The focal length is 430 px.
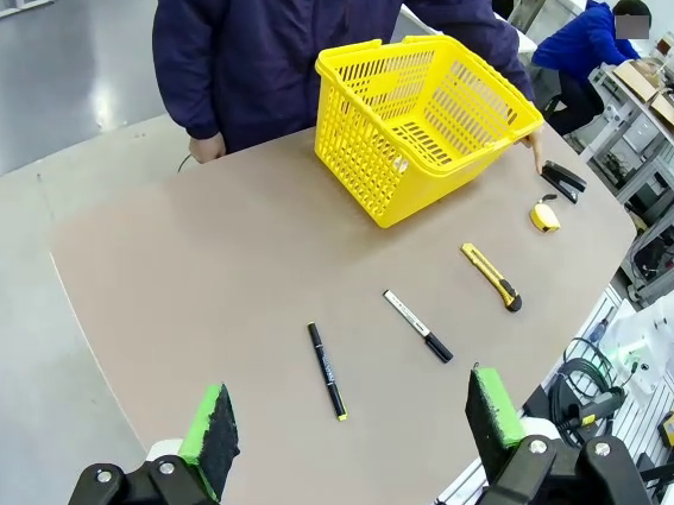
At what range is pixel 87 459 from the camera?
1.050 meters

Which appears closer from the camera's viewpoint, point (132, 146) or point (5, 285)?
point (5, 285)

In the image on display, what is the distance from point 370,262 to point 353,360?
15.9 centimetres

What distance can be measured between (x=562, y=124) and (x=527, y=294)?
2.399 meters

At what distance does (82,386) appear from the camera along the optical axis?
1.160 meters

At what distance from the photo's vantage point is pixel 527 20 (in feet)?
11.099

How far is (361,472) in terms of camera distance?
0.483 m

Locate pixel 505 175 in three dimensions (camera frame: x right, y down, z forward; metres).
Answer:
(0.364, -0.166, 0.871)

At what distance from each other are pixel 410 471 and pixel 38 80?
241.4cm

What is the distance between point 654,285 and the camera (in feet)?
6.807

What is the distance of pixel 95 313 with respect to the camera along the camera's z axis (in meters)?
0.484

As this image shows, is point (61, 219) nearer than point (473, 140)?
No

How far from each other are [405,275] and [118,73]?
2.054m

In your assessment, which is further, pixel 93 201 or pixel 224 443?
pixel 93 201

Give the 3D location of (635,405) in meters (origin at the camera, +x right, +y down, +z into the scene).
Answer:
(0.743, 0.377, 0.838)

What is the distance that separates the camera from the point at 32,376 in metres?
1.114

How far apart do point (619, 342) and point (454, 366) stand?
600 mm

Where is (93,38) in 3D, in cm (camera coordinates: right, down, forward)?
(-143.2, -127.5, 204.1)

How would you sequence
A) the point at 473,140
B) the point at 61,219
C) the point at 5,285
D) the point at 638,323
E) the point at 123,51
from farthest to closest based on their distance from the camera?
the point at 123,51 > the point at 61,219 > the point at 5,285 > the point at 638,323 > the point at 473,140

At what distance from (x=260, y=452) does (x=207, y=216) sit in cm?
33.4

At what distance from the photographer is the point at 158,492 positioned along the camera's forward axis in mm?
86

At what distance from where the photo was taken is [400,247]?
0.678 m

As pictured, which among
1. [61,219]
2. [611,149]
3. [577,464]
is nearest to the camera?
[577,464]
